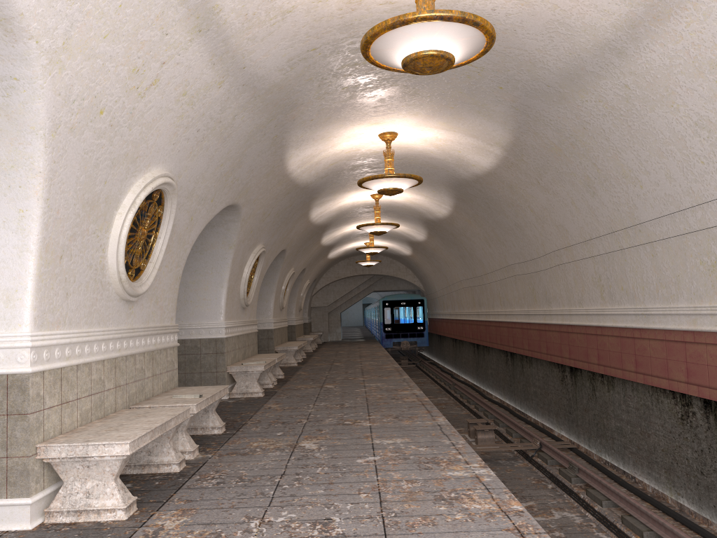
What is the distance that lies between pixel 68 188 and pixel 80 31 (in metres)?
1.13

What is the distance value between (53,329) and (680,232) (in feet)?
19.2

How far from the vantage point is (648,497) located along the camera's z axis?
23.4 ft

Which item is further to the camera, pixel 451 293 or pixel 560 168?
pixel 451 293

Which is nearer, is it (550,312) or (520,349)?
(550,312)

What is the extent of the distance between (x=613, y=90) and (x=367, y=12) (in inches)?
96.1

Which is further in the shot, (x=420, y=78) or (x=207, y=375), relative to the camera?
(x=207, y=375)

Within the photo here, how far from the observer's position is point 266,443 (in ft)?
20.6

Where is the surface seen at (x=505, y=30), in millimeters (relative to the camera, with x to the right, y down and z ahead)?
(1384, -2249, 5858)

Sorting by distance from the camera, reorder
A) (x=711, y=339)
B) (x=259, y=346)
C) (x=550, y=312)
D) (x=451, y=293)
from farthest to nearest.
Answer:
(x=451, y=293)
(x=259, y=346)
(x=550, y=312)
(x=711, y=339)

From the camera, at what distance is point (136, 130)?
4821 mm

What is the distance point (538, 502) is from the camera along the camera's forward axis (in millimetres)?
7700

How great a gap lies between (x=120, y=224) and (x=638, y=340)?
6.11 metres

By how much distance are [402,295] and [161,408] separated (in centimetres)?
2313

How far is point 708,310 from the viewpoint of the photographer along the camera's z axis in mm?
6089

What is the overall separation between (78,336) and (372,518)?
2.56m

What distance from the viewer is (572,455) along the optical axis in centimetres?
956

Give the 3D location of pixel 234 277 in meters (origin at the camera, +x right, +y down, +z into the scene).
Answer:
(-2.08, 0.15, 10.47)

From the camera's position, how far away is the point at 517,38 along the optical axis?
234 inches

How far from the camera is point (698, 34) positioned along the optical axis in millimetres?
4597

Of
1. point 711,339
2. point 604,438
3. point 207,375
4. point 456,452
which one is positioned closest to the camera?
point 456,452

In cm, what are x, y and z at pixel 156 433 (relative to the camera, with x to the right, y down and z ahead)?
(-149, 121, 457)

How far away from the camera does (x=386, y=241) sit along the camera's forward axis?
913 inches
